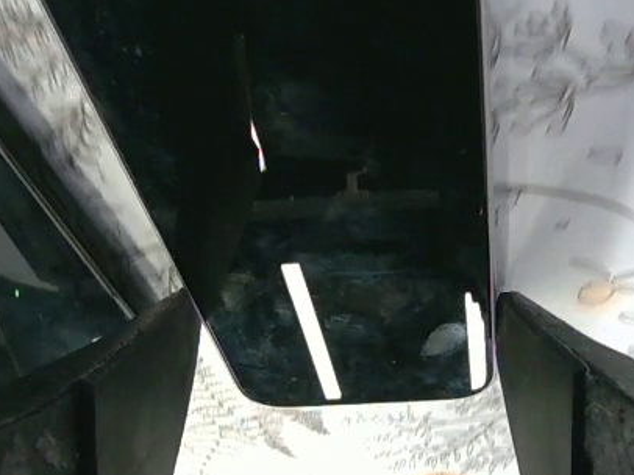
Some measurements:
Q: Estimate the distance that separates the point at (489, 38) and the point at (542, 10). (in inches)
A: Around 0.4in, point to point.
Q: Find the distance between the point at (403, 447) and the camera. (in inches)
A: 7.9in or so.
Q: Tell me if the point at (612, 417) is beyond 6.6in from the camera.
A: no
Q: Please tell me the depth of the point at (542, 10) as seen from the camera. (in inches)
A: About 4.1in from the camera.
